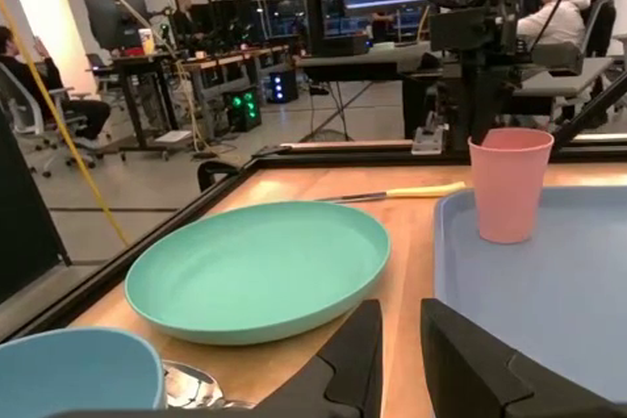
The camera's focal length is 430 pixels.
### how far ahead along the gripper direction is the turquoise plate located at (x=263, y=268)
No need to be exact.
338 millimetres

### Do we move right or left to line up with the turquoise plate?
left

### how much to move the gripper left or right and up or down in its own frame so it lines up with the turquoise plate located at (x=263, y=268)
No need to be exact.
116 millimetres to the left / 137 millimetres down

